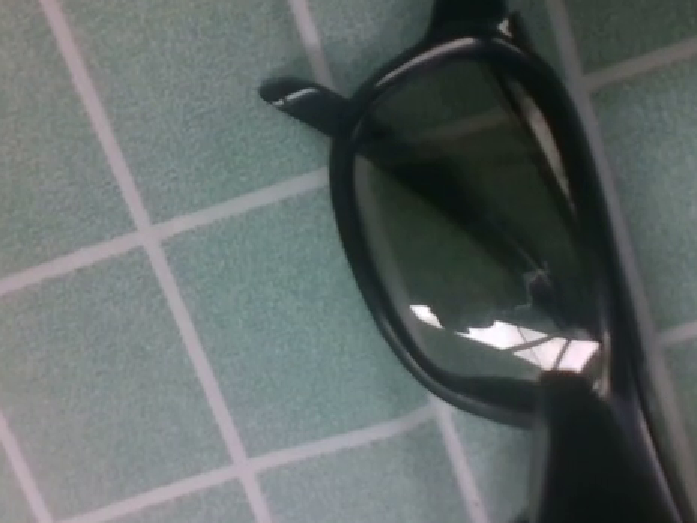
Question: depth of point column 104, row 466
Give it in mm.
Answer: Looks like 172 millimetres.

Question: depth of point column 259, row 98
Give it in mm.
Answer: Looks like 155 millimetres.

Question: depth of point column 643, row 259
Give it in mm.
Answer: Looks like 159 millimetres.

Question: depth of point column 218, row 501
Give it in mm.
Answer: Looks like 172 millimetres.

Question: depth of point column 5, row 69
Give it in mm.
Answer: Looks like 155 millimetres.

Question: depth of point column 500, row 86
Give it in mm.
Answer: Looks like 150 millimetres.

